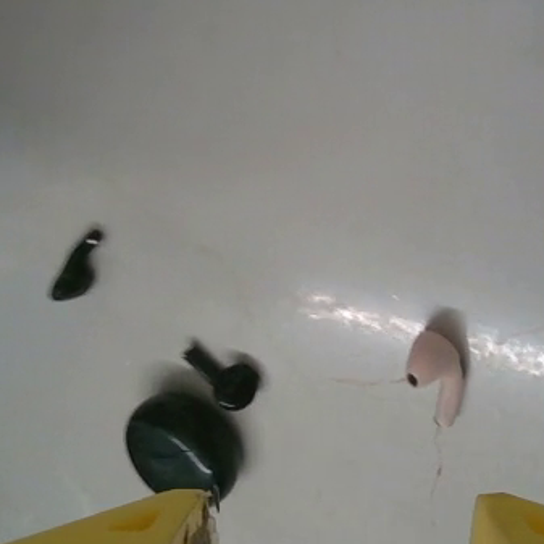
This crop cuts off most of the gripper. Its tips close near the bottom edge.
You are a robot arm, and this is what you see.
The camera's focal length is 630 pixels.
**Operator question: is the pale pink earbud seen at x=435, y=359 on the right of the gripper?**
Yes.

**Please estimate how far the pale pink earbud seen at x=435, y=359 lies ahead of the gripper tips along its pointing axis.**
3.2 inches.

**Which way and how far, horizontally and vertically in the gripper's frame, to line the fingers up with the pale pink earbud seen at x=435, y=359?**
Right 1.0 inches, down 0.9 inches.

